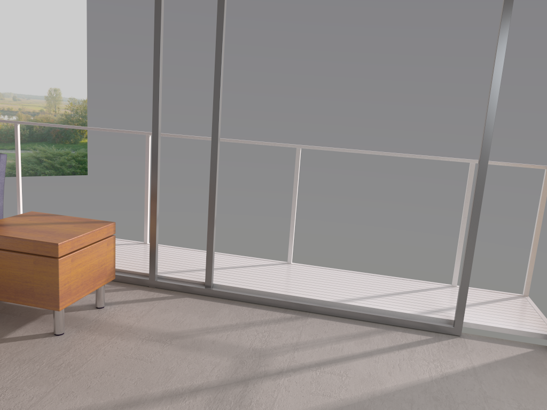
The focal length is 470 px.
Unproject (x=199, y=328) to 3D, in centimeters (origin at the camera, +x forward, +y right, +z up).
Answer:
(291, -45, -76)

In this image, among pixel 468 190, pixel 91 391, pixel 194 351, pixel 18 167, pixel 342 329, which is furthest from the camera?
pixel 18 167

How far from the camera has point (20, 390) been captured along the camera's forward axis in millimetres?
2171

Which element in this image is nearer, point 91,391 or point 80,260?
point 91,391

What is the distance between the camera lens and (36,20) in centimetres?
2066

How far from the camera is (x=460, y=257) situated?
3705 mm

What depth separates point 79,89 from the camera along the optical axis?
73.1 ft

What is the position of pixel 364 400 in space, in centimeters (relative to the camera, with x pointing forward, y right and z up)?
(228, 44, -94)

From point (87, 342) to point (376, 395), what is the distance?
5.20 ft

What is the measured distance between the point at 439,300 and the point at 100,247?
236 cm

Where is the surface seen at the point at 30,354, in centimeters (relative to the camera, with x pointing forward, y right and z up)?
(248, -127, -78)

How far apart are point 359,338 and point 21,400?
1.84 metres

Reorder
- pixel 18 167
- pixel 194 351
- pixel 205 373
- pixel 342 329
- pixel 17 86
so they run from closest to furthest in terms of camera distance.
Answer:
pixel 205 373 → pixel 194 351 → pixel 342 329 → pixel 18 167 → pixel 17 86

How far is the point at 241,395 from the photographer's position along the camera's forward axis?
2.25 m

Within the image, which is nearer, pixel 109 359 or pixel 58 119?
pixel 109 359

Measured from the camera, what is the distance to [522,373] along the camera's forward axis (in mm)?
2635

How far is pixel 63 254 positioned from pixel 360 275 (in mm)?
2268

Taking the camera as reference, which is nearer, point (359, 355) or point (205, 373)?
point (205, 373)

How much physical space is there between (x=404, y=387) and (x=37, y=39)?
75.4 feet

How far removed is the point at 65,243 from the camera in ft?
8.47

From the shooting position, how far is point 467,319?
3.14 metres

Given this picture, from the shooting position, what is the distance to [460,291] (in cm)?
299

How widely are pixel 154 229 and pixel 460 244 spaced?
7.64 feet
